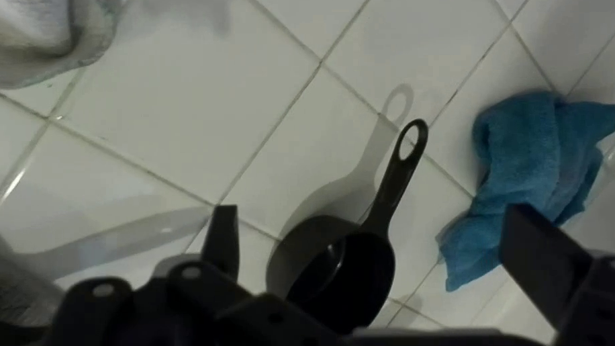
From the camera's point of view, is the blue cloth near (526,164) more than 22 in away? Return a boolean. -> false
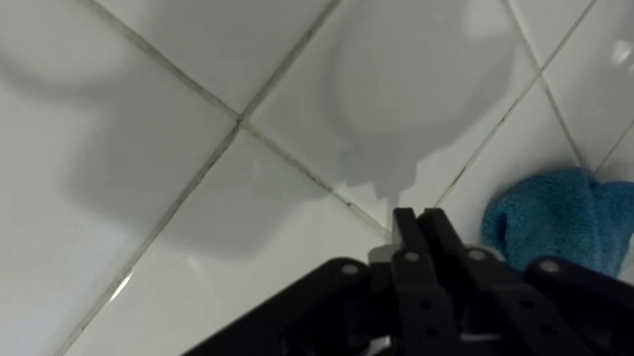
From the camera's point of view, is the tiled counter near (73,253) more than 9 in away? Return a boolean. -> false
